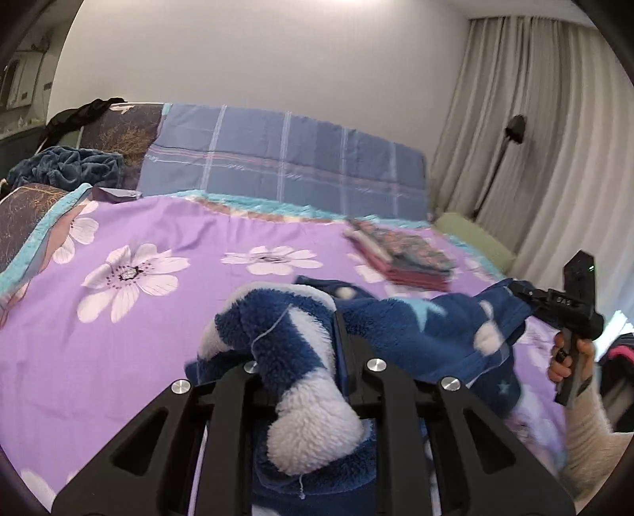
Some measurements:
How far back from point x=269, y=228 is point x=480, y=175 along the optical axis? In cm, please. 46.6
Which is farther from the spot the photo was taken from, point x=212, y=223 or point x=365, y=182? point x=365, y=182
I'd like to know how much farther point x=370, y=133 is than point x=386, y=291 from where the camera is. In cm, please. 82.3
